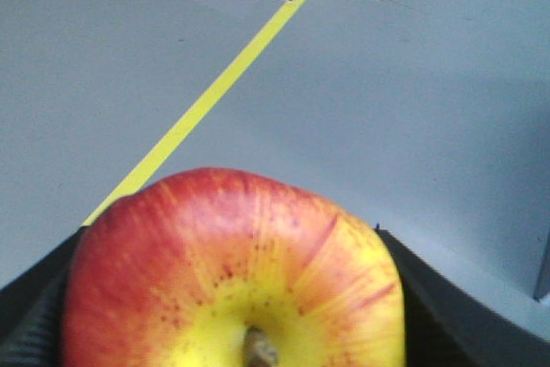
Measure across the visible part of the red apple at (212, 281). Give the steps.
True span ≈ 6.3 cm
Endpoints: (69, 281), (399, 281)
Apparent span = 399 − 69 = 330 px
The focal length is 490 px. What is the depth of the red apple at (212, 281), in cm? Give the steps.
Distance from the camera = focal length × true span ÷ apparent span = 490 × 6.3 ÷ 330 = 9.4 cm
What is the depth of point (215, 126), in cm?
149.2
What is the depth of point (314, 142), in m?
1.440
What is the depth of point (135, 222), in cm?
9.3
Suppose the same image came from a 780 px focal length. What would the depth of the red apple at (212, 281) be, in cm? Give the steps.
Distance from the camera = focal length × true span ÷ apparent span = 780 × 6.3 ÷ 330 = 14.9 cm
